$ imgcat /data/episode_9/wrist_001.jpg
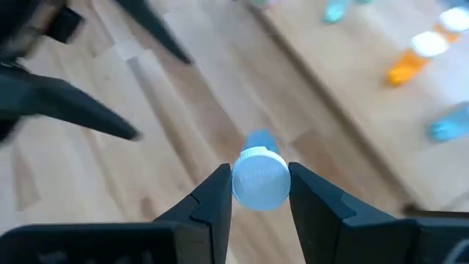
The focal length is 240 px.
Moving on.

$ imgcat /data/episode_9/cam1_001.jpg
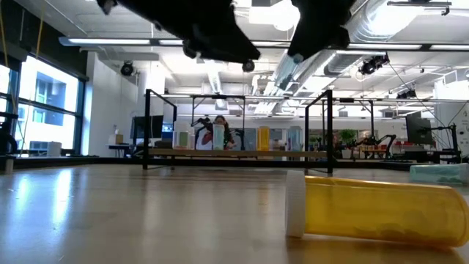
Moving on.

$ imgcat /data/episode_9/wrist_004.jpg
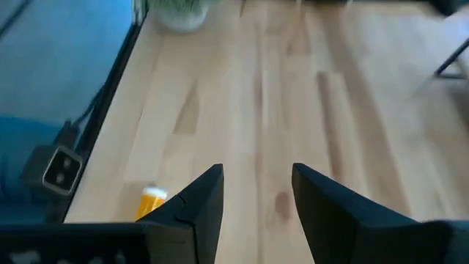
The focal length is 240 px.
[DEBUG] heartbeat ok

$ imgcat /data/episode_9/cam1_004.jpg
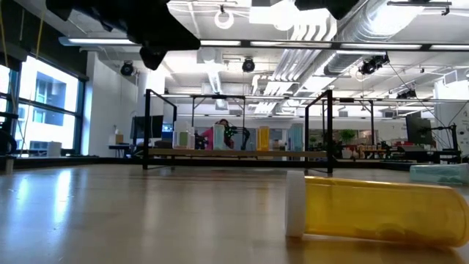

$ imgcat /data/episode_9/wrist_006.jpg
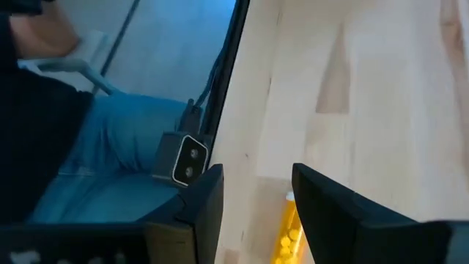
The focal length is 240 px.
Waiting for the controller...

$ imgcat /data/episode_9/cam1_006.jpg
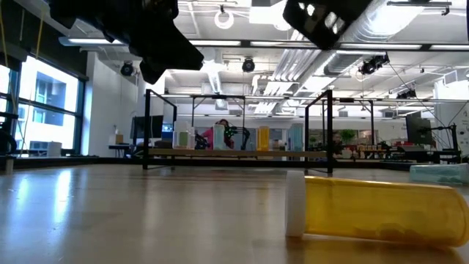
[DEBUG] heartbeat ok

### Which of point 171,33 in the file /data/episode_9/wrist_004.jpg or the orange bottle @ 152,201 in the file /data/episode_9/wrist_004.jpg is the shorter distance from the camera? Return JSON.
{"answer": "orange bottle @ 152,201 in the file /data/episode_9/wrist_004.jpg"}

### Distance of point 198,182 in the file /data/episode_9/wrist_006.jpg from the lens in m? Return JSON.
{"answer_m": 0.084}

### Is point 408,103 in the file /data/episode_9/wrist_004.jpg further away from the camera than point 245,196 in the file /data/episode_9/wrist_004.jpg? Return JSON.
{"answer": true}

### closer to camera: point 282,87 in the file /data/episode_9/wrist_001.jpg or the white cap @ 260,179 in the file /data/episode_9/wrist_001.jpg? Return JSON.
{"answer": "white cap @ 260,179 in the file /data/episode_9/wrist_001.jpg"}

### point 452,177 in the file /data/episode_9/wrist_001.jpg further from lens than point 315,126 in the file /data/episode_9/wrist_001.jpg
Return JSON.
{"answer": false}

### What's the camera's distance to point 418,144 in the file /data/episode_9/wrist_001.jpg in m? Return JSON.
{"answer_m": 0.254}

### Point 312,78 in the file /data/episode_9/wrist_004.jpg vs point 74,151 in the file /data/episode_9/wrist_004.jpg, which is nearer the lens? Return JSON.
{"answer": "point 74,151 in the file /data/episode_9/wrist_004.jpg"}

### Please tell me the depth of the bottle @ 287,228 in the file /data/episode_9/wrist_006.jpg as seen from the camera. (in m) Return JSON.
{"answer_m": 0.198}

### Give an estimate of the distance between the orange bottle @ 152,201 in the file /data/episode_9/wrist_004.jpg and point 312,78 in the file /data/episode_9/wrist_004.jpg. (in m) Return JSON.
{"answer_m": 0.298}

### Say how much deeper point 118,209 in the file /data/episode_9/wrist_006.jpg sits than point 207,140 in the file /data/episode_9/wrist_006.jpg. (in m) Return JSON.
{"answer_m": 0.198}

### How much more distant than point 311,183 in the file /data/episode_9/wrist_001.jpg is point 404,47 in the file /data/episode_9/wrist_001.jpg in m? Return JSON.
{"answer_m": 0.211}

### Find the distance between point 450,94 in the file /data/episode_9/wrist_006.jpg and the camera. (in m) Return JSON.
{"answer_m": 0.203}

